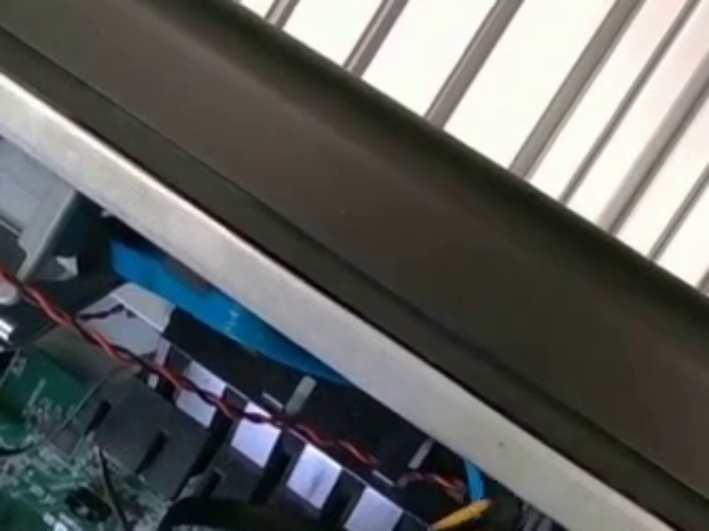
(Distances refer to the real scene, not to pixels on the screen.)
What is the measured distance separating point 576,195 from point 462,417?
18.9cm

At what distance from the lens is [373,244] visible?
0.156 meters

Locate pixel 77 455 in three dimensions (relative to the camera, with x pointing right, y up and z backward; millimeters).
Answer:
(-112, -78, -342)

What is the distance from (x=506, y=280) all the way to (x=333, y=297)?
3.3 centimetres

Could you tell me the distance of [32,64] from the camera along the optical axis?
0.179 meters

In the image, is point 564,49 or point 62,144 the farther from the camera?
point 564,49

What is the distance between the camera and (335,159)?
6.29 inches

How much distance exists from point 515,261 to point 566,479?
0.040 metres

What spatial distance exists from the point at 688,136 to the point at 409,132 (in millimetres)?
188

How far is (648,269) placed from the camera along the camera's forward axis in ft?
0.489

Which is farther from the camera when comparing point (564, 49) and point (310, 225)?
point (564, 49)

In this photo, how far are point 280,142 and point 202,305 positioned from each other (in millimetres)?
38

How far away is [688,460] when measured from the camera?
0.450ft

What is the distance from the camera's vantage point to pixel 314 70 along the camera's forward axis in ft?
0.552

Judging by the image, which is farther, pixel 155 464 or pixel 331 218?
pixel 155 464

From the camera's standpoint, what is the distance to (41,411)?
34.7cm

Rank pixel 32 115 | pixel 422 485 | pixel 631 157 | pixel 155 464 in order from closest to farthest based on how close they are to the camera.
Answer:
pixel 32 115, pixel 422 485, pixel 155 464, pixel 631 157

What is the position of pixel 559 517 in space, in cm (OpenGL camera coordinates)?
(3.7, -4.5, -14.3)

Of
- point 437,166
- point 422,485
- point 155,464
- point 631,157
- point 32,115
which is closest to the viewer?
point 437,166

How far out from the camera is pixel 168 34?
17.2 centimetres

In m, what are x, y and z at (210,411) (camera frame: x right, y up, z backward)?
(-0.042, -0.043, -0.244)

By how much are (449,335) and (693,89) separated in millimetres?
208

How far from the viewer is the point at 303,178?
161 mm
